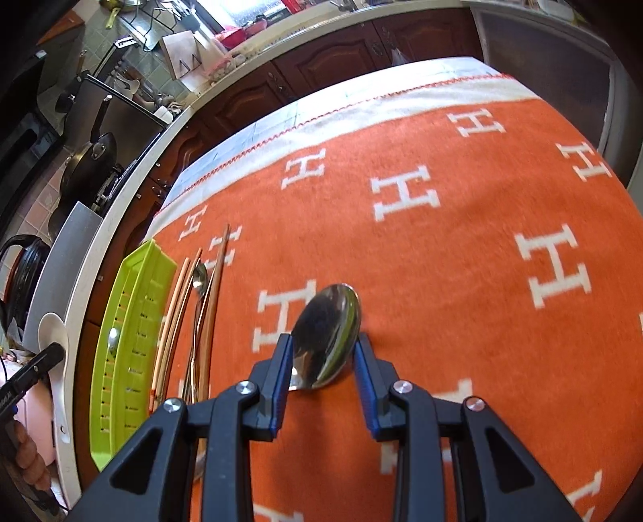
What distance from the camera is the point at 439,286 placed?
12.1 centimetres

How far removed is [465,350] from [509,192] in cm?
10.8

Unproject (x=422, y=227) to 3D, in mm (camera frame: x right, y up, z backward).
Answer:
(62, 30, -140)

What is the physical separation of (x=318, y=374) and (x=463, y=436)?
7.4 cm

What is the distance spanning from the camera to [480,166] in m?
0.138

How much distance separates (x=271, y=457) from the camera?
0.116 metres

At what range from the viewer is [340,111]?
0.254m

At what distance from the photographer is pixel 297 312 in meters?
0.155

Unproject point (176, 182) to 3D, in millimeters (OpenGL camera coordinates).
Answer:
(-338, 219, -467)

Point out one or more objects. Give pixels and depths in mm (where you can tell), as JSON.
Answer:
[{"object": "large metal spoon", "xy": [330, 325], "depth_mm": 116}, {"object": "white spoon", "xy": [52, 327]}, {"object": "pan", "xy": [93, 157]}, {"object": "tray", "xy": [137, 281], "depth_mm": 205}]

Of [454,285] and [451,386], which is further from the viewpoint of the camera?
[454,285]

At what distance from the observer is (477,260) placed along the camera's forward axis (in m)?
0.116

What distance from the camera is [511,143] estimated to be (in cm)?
13.2

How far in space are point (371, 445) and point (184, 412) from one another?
88 mm

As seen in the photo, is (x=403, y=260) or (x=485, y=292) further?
(x=403, y=260)

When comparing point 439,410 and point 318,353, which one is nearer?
point 439,410

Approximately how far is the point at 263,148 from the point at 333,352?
0.290 metres

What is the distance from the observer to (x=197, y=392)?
0.526 ft
